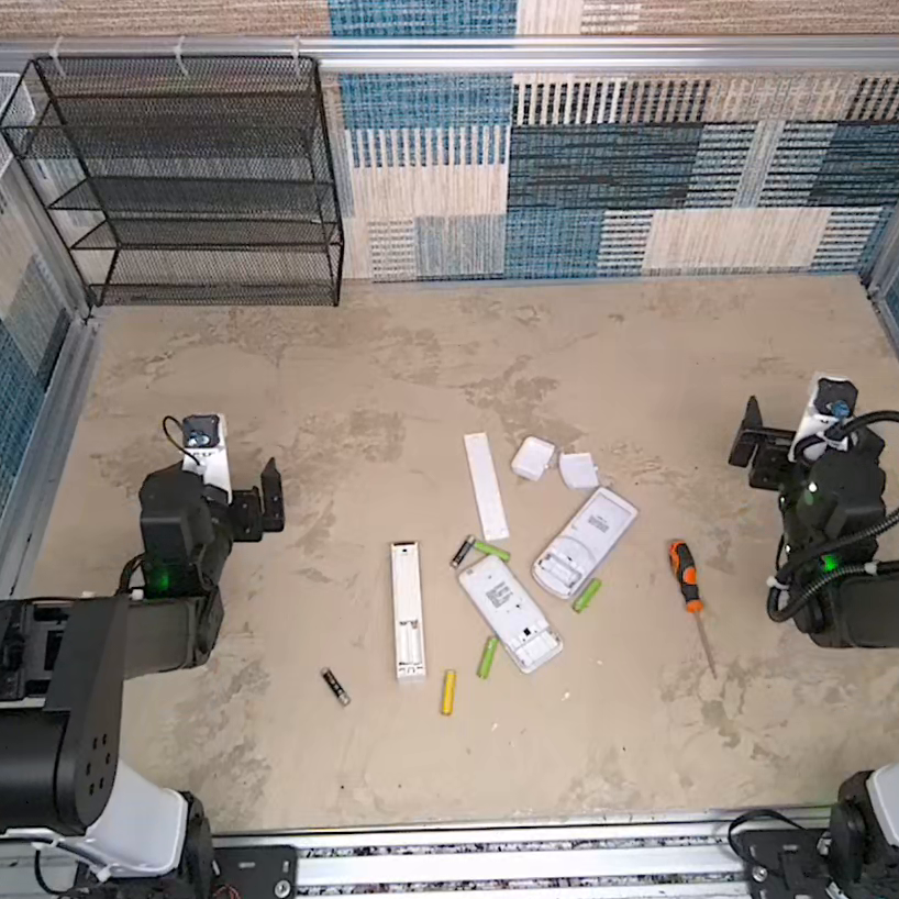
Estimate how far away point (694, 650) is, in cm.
89.3
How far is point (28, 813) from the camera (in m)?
0.443
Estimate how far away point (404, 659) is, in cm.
86.6
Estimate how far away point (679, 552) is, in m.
0.945
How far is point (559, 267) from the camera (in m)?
1.277
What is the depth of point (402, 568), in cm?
92.7
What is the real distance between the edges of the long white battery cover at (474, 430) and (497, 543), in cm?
15.1
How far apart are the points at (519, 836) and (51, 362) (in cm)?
88.0
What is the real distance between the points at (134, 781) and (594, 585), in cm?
52.2
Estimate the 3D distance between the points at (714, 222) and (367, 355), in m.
0.542
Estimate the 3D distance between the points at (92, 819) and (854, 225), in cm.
120.3
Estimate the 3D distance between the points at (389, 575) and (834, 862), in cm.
49.4
